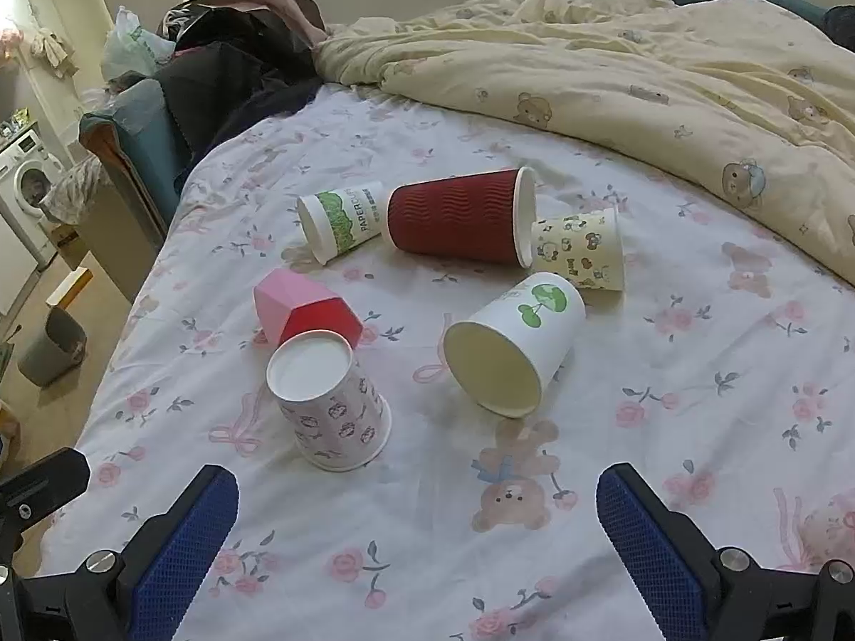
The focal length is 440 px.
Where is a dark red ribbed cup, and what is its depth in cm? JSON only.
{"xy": [479, 215], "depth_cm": 33.4}
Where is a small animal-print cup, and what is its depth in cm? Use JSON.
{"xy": [337, 415], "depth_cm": 24.4}
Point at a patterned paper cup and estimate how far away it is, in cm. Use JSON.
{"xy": [341, 218], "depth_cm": 39.4}
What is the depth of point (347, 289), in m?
0.39
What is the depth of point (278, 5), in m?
0.97
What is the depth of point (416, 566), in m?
0.22
